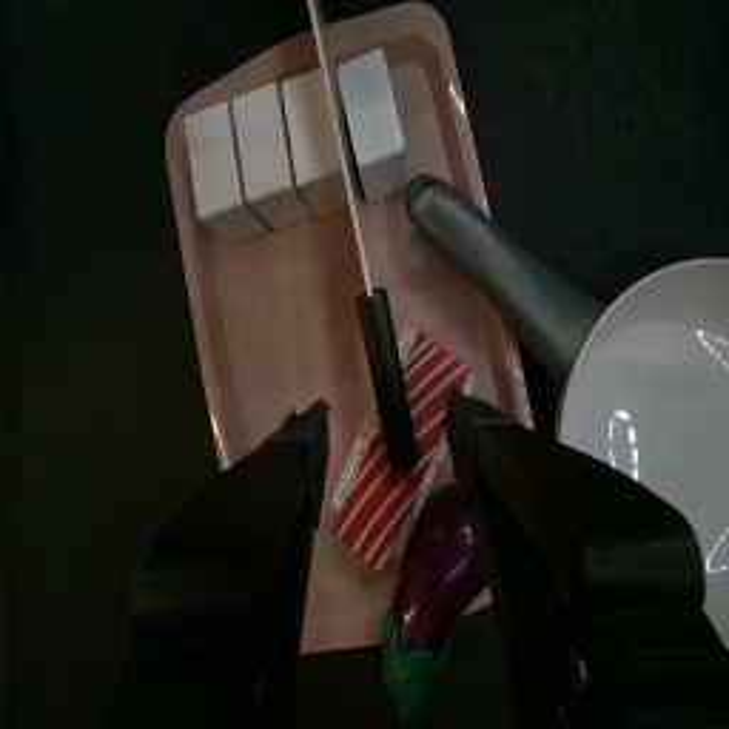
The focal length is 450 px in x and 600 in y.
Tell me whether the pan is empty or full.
It looks empty.
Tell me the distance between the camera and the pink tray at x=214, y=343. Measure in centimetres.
22.4 cm
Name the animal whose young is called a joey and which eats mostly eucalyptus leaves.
The koala
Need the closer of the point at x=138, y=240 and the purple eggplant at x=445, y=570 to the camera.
The purple eggplant at x=445, y=570
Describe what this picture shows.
A gripper reaches over a pink tray holding white blocks, a red-and-white striped item and a knife with a black handle, with a toy-like eggplant and a white pan nearby on a dark surface.
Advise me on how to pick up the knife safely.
Grasp it firmly by its black handle and keep clear of the blade.
